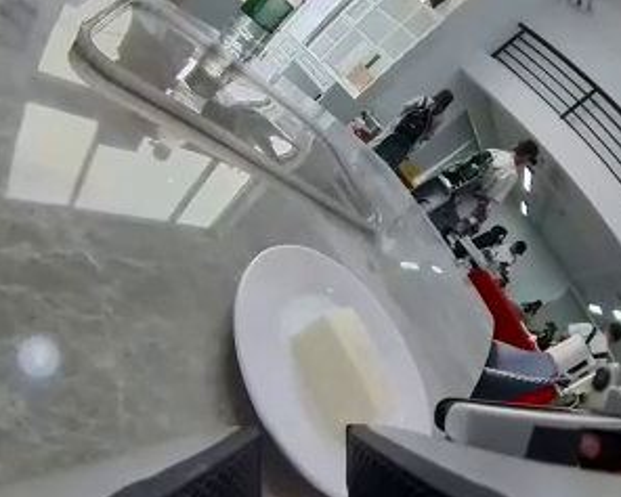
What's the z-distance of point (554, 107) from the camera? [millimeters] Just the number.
3723

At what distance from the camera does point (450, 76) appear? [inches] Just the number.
172.0

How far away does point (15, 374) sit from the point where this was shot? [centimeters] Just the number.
6.4

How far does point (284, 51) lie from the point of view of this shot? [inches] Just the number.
119.3

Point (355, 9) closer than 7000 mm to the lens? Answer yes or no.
yes

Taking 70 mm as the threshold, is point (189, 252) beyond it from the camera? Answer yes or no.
yes

